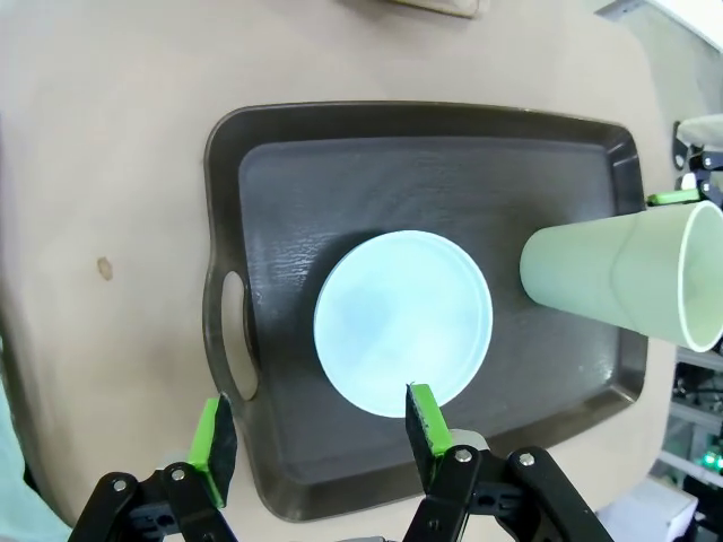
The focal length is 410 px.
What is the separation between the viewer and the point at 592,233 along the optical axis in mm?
241

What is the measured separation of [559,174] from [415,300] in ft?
0.659

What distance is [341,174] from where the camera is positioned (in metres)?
0.278

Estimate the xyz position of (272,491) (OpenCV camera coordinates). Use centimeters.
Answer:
(-5.7, 15.3, 26.4)

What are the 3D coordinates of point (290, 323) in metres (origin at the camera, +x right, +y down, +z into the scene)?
(-0.042, 0.030, 0.276)

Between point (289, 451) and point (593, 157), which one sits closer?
point (289, 451)

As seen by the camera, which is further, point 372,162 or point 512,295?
point 512,295

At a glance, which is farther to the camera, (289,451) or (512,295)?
(512,295)

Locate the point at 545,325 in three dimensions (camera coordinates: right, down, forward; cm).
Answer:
(16.8, 4.1, 33.1)

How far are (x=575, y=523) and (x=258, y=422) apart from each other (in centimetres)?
23.0

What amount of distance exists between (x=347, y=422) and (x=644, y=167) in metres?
0.411

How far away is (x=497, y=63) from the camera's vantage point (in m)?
0.309

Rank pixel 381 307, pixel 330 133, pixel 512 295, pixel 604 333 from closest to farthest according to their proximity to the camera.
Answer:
pixel 381 307 < pixel 330 133 < pixel 512 295 < pixel 604 333

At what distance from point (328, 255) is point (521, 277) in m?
0.160

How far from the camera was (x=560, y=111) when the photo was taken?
1.078 ft

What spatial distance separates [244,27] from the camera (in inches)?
10.06

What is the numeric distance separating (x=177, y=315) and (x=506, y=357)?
0.258m

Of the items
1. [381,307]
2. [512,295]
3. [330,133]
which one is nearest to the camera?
[381,307]

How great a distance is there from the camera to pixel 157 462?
261 millimetres

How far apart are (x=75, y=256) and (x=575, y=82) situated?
460 millimetres

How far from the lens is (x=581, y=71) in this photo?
0.336 metres

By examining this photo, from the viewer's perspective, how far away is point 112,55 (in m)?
0.232

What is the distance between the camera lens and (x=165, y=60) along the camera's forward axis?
0.243 metres
